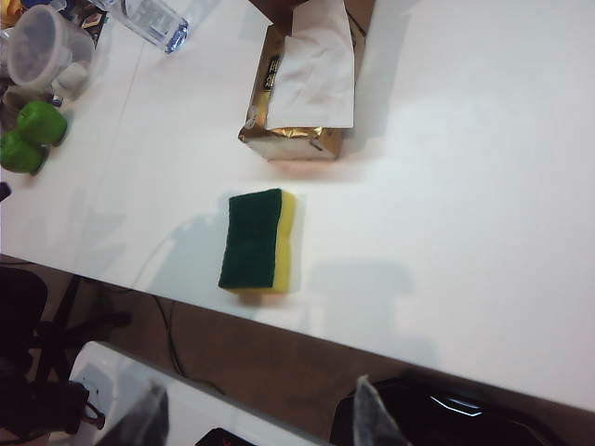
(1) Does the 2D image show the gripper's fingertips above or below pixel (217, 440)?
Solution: above
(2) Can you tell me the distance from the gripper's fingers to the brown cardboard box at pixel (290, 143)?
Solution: roughly 34.3 centimeters
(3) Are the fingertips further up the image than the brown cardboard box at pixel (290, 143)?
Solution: no
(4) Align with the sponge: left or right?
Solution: left
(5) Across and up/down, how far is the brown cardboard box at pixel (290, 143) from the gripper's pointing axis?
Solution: left: 1.0 centimeters, then down: 7.1 centimeters
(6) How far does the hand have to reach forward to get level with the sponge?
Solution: roughly 26.8 centimeters
